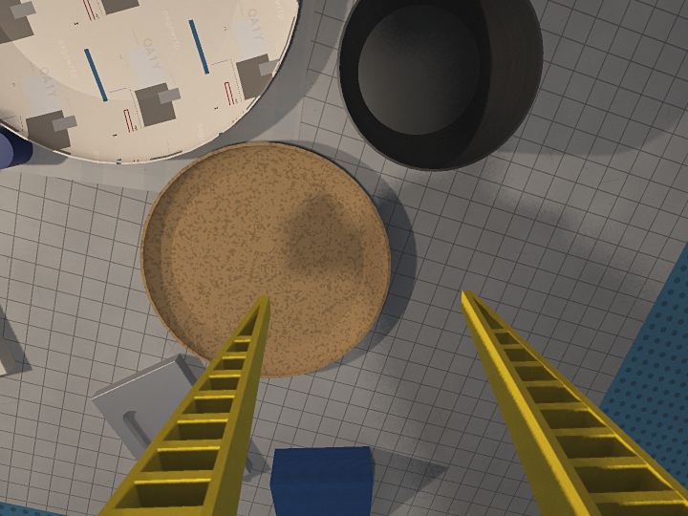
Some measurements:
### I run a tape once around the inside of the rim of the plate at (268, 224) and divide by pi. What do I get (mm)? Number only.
200

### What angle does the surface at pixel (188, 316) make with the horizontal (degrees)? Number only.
20

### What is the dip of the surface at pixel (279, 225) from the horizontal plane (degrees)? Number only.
0

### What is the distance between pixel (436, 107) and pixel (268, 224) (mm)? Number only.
162

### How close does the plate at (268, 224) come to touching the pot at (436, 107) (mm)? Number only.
38

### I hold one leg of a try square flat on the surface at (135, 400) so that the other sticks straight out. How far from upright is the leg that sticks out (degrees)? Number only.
0

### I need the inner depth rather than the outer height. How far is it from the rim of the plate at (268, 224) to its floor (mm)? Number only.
12

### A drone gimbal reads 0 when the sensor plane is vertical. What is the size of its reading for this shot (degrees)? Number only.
72

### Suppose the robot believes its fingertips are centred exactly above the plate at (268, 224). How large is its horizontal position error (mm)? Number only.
95

